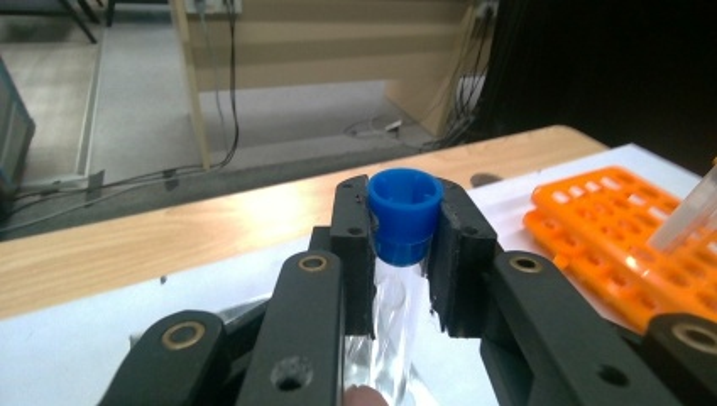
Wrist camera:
How far from the camera would you say pixel (215, 109) is? A rough figure will do. Answer: 152 centimetres
Q: distance between the orange plastic perforated rack near (624, 235) and pixel (474, 120)? A rough figure will do. Answer: 127 centimetres
Pixel (215, 109) to pixel (63, 192), how far? A rough figure will do. Answer: 63 centimetres
Need to know if pixel (63, 192) is further from the camera than the orange plastic perforated rack near (624, 235). Answer: yep
How distant is pixel (377, 71) from pixel (56, 176)? A rough figure will do. Answer: 134 centimetres
Which one is less deep in the scene, pixel (68, 242) or pixel (474, 120)? Answer: pixel (68, 242)
